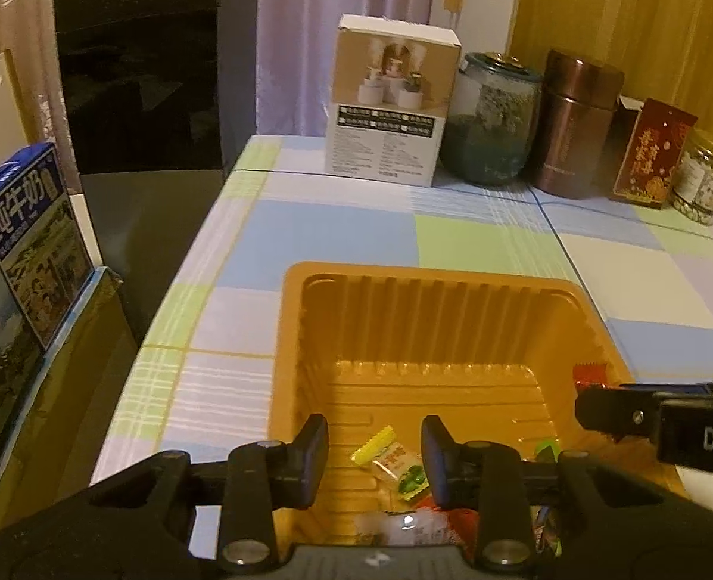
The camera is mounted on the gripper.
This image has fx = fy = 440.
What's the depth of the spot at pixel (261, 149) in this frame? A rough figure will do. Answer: Around 58 cm.
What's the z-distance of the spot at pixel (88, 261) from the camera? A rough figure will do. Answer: I'd estimate 75 cm.
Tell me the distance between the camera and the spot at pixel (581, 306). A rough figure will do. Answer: Somewhere near 29 cm.
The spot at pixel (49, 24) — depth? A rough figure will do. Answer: Depth: 111 cm.
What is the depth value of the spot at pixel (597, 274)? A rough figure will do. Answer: The depth is 43 cm.
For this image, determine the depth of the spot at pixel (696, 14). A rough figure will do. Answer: 44 cm, roughly.
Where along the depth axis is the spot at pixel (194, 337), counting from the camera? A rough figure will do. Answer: 32 cm.
